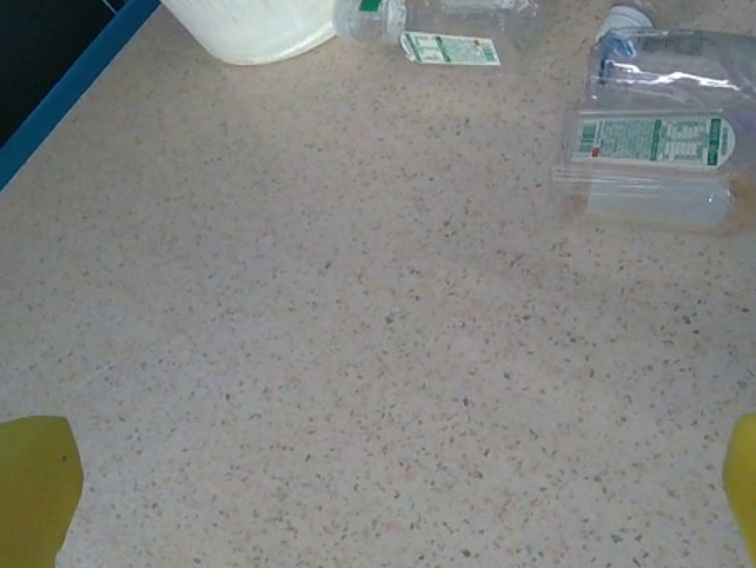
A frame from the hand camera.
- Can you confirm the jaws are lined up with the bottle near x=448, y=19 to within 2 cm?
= nope
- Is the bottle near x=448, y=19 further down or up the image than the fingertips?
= up
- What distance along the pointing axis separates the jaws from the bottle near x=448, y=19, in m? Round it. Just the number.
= 0.40
